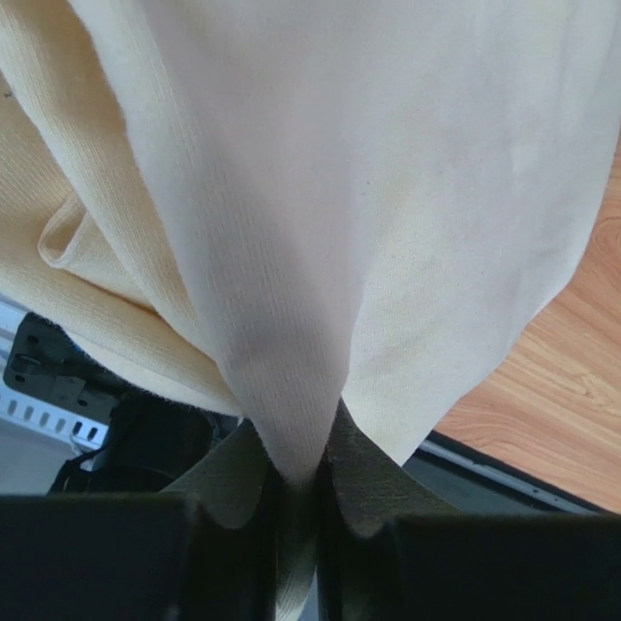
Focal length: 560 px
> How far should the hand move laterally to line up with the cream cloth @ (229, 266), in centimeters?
Probably 1.2 centimeters to the left.
